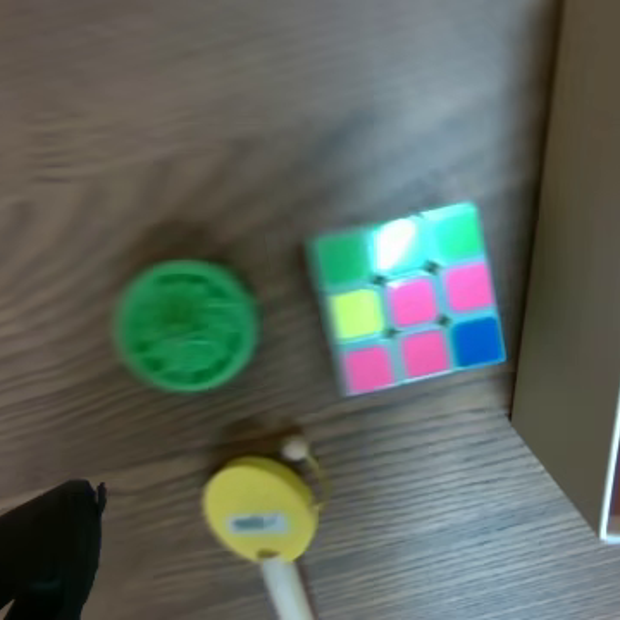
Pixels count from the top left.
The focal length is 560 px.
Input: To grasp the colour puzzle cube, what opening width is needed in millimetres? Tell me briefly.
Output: It's about 57 millimeters across.
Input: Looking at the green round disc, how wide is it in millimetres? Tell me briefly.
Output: roughly 53 millimeters
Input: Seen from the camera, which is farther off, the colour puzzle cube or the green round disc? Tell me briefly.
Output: That's the green round disc.
